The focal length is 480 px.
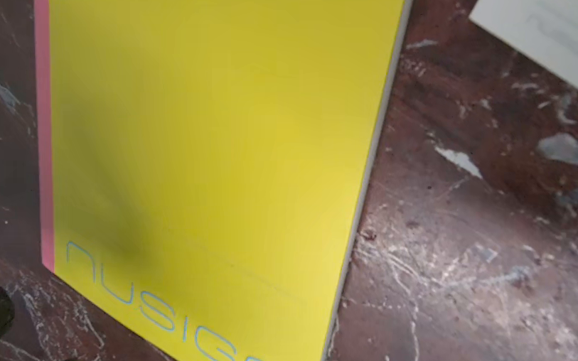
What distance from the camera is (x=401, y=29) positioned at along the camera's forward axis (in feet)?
0.418

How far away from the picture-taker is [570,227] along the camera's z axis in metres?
0.116

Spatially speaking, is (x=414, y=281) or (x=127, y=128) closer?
(x=414, y=281)

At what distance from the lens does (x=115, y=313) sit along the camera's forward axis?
235mm

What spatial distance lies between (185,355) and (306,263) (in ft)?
0.266

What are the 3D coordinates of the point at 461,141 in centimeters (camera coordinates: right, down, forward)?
(4.8, -1.0, 12.6)

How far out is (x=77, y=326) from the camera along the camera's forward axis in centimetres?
25.7

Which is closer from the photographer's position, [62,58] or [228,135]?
[228,135]

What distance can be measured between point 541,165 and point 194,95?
0.380 feet

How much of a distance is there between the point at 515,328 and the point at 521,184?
4.0cm

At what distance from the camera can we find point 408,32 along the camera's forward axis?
0.127 meters

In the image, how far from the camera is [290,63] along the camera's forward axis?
5.87 inches

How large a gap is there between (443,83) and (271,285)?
0.092 m

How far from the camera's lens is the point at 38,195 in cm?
24.4

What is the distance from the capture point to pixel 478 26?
0.116 m

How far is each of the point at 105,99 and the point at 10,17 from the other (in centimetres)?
6.0

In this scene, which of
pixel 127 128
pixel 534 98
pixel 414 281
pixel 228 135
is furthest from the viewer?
pixel 127 128

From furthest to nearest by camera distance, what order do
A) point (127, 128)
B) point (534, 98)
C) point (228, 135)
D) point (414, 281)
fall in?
1. point (127, 128)
2. point (228, 135)
3. point (414, 281)
4. point (534, 98)

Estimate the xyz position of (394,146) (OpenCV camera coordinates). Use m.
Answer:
(0.032, -0.009, 0.137)

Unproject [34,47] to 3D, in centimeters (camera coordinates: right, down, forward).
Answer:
(-10.4, -5.2, 21.7)

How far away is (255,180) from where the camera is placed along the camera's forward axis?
0.553 ft

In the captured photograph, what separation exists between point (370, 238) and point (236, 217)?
5.2 centimetres

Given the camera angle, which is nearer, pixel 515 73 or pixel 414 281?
pixel 515 73
